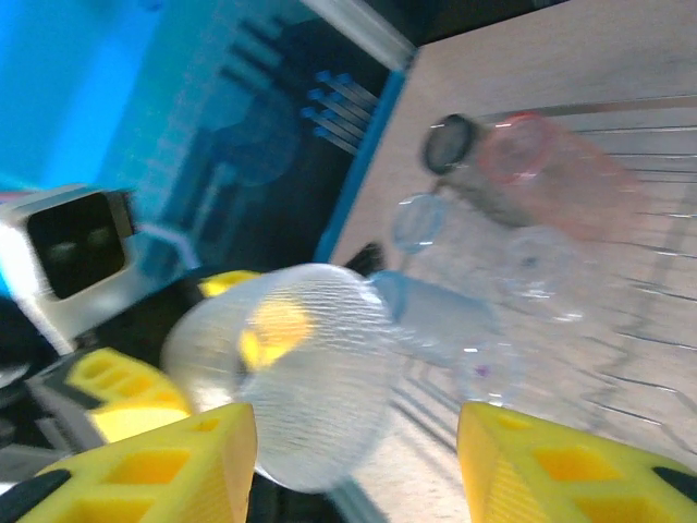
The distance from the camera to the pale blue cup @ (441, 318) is 404 mm.
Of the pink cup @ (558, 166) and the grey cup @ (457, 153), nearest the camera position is the pink cup.
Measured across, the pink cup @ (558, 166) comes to 75 mm.
